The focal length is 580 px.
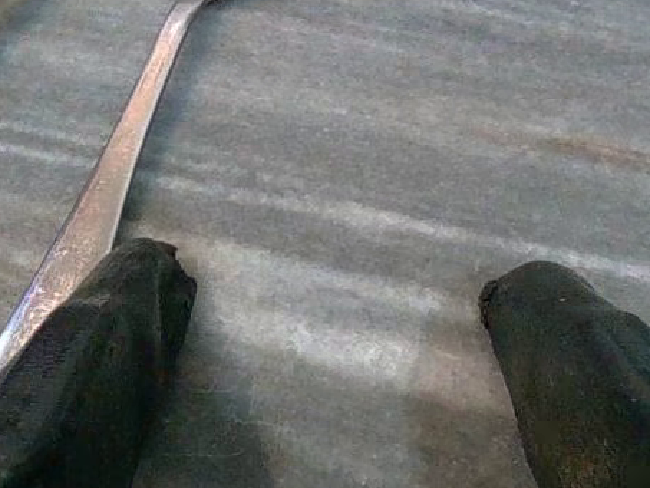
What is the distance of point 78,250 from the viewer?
9.6 cm

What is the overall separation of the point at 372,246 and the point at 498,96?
0.152ft

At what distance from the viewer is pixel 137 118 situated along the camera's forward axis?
110 millimetres

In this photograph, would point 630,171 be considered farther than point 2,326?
Yes

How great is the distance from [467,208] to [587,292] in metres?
0.028

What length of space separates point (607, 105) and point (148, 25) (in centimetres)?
9.9

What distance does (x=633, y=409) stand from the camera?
0.065 metres

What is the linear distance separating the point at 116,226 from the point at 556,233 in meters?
0.079

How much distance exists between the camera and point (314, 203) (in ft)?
0.350

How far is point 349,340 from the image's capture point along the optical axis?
0.311 feet

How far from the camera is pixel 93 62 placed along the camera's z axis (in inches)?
4.59

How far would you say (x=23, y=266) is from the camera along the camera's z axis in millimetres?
94

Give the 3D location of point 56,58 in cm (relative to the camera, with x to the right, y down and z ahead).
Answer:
(-5.5, -3.8, 11.6)

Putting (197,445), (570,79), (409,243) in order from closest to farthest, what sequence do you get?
(197,445), (409,243), (570,79)

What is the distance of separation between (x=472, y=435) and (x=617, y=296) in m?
0.037

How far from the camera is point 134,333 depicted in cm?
7.4

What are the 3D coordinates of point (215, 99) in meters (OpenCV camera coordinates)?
(-0.022, -0.029, 0.115)

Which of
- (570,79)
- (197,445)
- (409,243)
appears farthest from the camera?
(570,79)

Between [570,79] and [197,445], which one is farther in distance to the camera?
[570,79]

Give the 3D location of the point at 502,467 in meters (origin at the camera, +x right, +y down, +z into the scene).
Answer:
(0.026, 0.033, 0.086)

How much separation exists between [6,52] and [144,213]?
0.164ft

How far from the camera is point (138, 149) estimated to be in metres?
0.107
